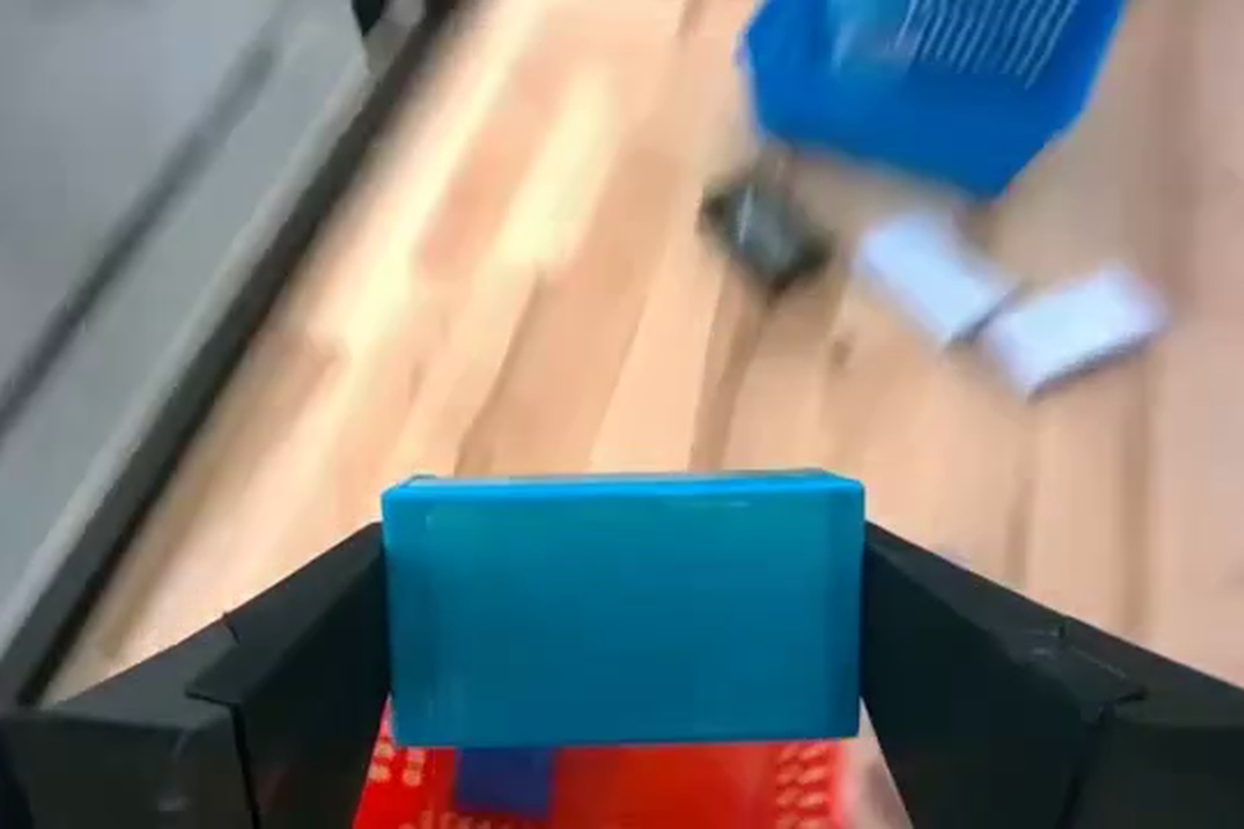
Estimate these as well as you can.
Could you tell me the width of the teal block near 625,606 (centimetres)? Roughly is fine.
3 centimetres
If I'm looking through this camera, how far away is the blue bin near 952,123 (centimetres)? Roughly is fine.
34 centimetres
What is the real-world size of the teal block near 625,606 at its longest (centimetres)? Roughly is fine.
6 centimetres
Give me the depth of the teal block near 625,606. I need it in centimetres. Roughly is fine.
9 centimetres
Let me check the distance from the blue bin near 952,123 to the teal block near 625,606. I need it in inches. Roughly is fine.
13 inches
